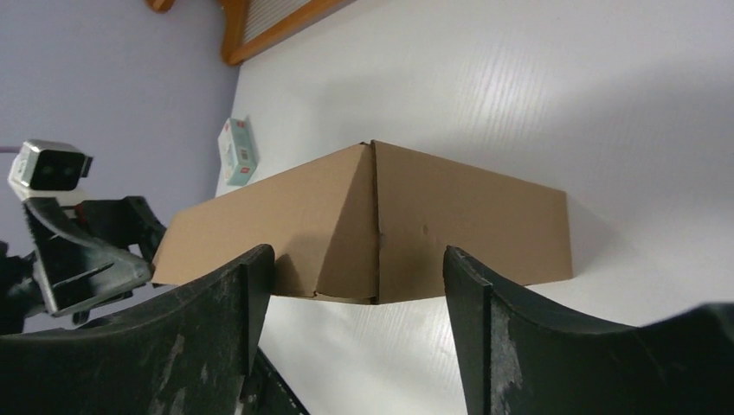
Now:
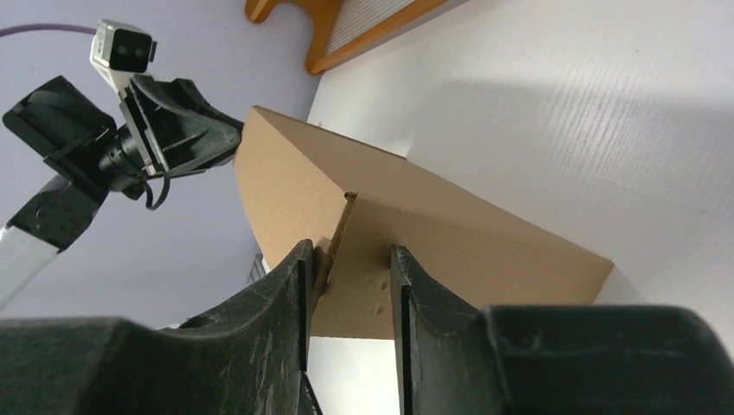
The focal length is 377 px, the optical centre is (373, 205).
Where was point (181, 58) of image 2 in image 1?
[73, 57]
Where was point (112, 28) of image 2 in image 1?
moved
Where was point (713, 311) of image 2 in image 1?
[643, 215]
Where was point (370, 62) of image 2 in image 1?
[300, 46]
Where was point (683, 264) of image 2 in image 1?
[617, 183]
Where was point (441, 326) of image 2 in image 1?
on the gripper
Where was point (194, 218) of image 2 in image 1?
hidden
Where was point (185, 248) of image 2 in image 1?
hidden
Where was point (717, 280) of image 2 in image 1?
[643, 190]
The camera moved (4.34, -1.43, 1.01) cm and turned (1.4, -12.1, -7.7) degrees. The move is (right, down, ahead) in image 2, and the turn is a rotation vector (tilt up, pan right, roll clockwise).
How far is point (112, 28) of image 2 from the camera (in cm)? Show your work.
Same point in image 1: it moved, so can't triangulate
Depth by eye: about 35.4 cm
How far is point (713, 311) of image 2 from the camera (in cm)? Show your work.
Same point in image 1: (643, 215)
Lens distortion: small
Without the rotation = (643, 215) rotated by (-1.4, 12.1, 7.7) degrees = (782, 277)
Parallax in x = 782 - 713 = 69 px
Pixels from centre = 782 - 373 = 409 px
Depth = (focal length * move right - pixels from centre * move ahead) / parallax = (377 * 4.34 - 409 * 1.01) / 69 = (1636.18 - 413.09) / 69 = 1223.09 / 69 = 17.7 cm
